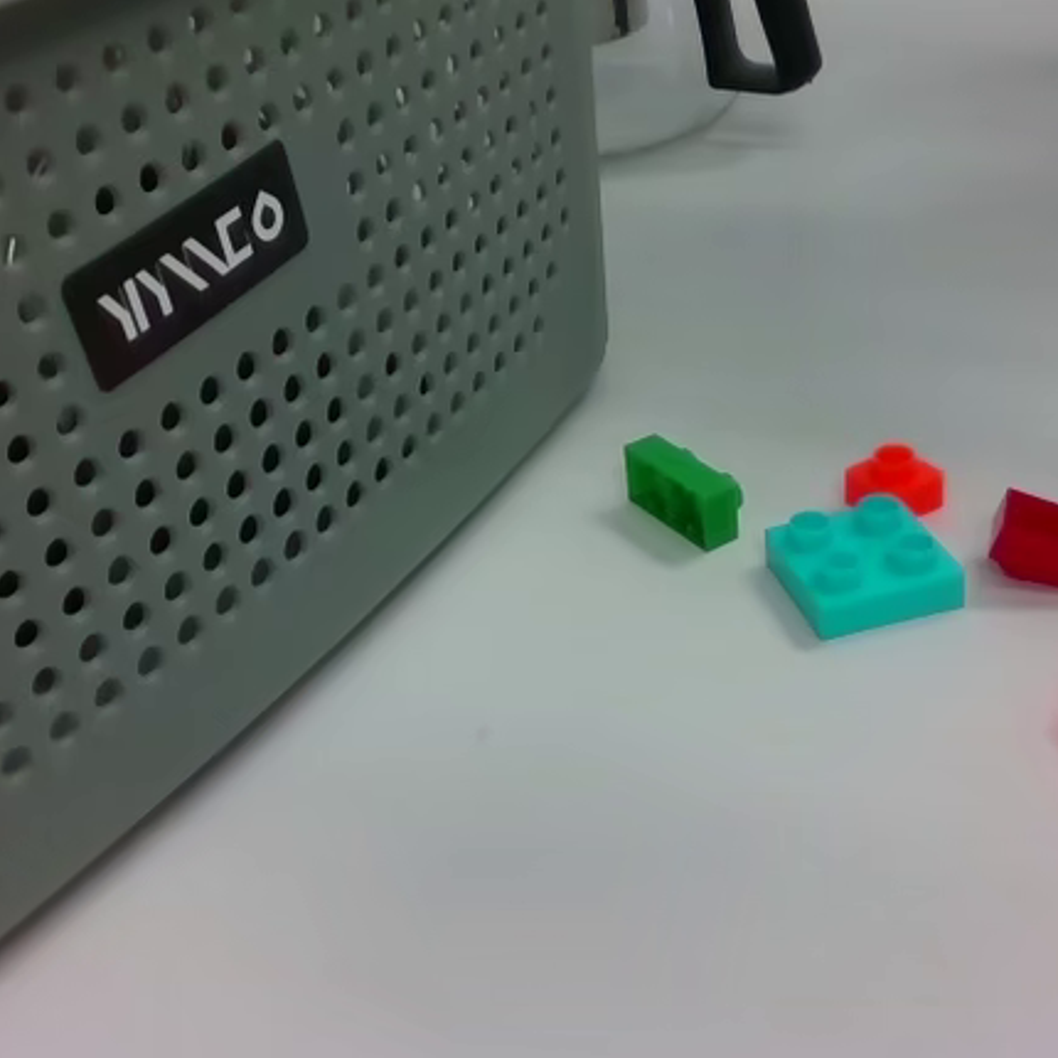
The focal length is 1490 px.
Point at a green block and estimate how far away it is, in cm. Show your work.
Pixel: (672, 485)
Endpoints: (626, 452), (737, 526)
Size in pixels = √((737 − 626)² + (526 − 452)²) = 133 px
Actual size ≈ 3.3 cm
Distance from the camera = focal length × actual size ÷ size in pixels = 1490 × 3.3 ÷ 133 = 37.0 cm
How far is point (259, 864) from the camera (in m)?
0.29
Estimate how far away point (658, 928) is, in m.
0.26
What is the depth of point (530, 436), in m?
0.38
